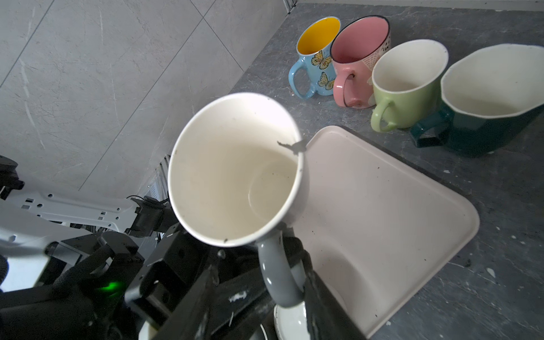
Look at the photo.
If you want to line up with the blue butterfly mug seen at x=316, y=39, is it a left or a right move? Right
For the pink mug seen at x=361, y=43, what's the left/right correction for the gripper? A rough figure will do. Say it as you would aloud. Right: seventeen centimetres
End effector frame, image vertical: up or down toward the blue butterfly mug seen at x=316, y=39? Up
